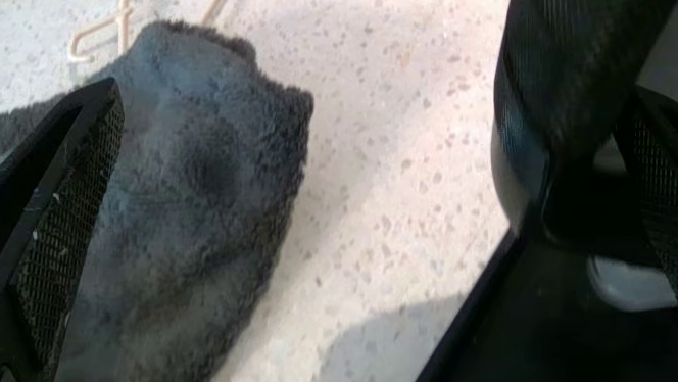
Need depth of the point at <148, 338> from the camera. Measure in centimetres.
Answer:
Close to 21.9 centimetres.
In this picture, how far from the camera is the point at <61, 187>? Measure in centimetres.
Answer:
Approximately 9.8 centimetres.
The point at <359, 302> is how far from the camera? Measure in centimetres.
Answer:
Around 22.9 centimetres.
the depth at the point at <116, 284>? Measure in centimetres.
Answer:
I'd say 22.8 centimetres.
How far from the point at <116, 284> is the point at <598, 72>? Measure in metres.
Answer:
It comes to 0.178 metres.
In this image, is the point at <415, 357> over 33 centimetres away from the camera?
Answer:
no
